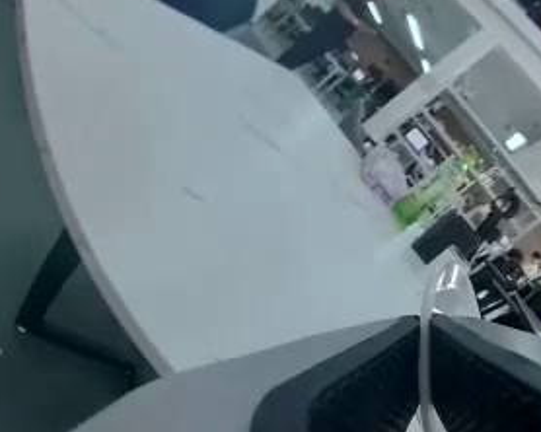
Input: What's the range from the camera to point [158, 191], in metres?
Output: roughly 0.242 m
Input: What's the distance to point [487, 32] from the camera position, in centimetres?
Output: roughly 223.9 cm
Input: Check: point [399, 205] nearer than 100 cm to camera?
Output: yep
